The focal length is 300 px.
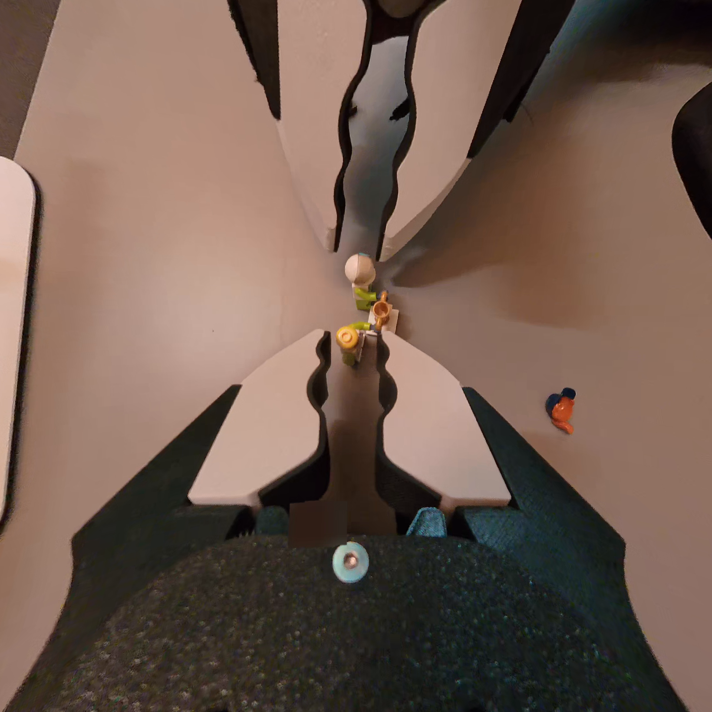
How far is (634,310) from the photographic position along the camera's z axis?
0.563 ft

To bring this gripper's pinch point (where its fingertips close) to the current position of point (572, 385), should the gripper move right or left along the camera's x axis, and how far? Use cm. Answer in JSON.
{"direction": "right", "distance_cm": 12.2}

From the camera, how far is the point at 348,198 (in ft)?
0.59

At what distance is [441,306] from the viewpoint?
0.566ft

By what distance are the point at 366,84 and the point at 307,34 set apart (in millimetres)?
126

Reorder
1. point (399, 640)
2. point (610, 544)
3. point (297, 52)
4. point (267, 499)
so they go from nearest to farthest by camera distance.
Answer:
point (399, 640)
point (267, 499)
point (297, 52)
point (610, 544)

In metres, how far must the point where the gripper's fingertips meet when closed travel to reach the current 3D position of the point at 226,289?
0.09

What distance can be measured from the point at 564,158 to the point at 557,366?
0.420 ft

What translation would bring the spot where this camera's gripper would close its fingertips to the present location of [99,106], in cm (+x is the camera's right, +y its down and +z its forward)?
(-15.8, -14.6, 4.2)

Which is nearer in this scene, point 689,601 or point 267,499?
point 267,499

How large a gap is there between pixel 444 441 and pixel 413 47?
0.381 ft

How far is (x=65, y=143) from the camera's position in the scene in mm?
183

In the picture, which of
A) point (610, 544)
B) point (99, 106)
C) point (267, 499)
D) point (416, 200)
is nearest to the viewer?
point (267, 499)

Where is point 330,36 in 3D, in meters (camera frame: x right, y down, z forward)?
(-0.008, -0.095, 0.089)

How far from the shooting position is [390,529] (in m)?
0.16

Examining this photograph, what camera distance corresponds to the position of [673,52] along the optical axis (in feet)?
0.62

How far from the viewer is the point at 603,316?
171mm

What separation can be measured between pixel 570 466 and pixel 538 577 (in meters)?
0.14

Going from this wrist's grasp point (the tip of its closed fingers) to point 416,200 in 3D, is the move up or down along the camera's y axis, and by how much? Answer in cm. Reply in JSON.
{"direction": "up", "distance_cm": 5.4}

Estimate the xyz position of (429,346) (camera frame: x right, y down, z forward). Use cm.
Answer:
(4.2, -0.6, 17.0)

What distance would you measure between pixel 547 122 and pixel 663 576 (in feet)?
0.87

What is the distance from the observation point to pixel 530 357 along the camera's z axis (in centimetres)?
16.9

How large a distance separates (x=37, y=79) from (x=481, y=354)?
32.2 centimetres

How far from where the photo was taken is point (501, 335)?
0.560 ft

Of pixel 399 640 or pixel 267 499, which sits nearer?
pixel 399 640

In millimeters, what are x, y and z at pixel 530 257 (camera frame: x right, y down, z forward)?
(103, -58, 176)

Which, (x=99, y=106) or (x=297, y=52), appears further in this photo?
(x=99, y=106)
